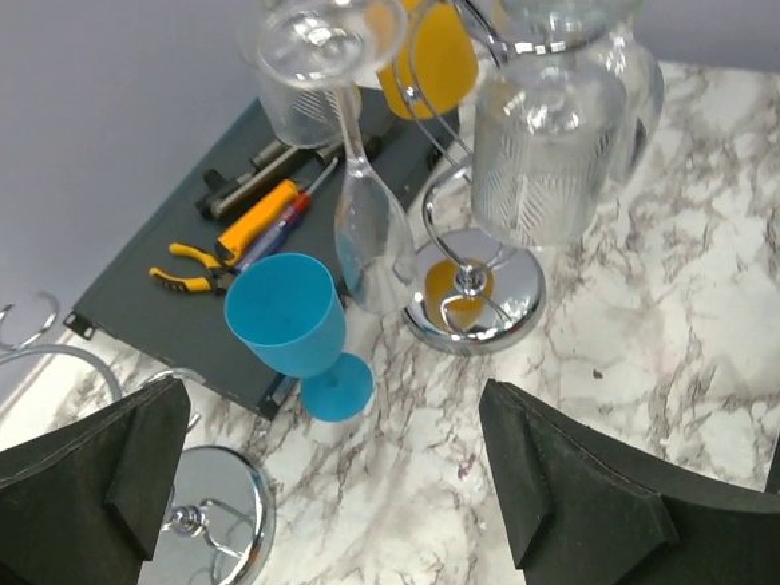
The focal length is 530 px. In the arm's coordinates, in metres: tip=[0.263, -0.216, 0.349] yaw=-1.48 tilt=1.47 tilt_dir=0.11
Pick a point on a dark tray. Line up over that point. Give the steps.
Dark tray: at (181, 328)
Going straight down, the gripper lands at: (450, 578)
Error right in the image ≈ -0.254 m
Error up in the image ≈ 0.244 m
Image right, in the arm's axes = (cos(yaw), sin(yaw)) = (cos(-1.48), sin(-1.48)) = (0.091, -0.996)
Image up, in the arm's axes = (-sin(yaw), cos(yaw)) = (0.996, 0.091)
Move = error right × image right + error up × image up = -0.254 × (0.091, -0.996) + 0.244 × (0.996, 0.091) = (0.220, 0.275) m
Target = tip + move = (0.263, -0.216) + (0.220, 0.275) = (0.483, 0.059) m
Distance to move = √(0.220² + 0.275²) = 0.352 m
Lined up before the move (within 0.02 m)? 0.352 ≥ 0.02, so no
